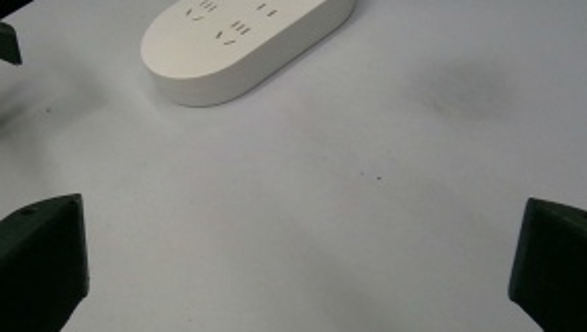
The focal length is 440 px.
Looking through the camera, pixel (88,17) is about 17 in away.
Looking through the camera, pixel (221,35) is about 12 in away.
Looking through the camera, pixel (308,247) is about 9 in away.
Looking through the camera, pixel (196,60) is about 12 in away.
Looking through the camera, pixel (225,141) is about 12 in away.
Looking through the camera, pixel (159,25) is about 13 in away.
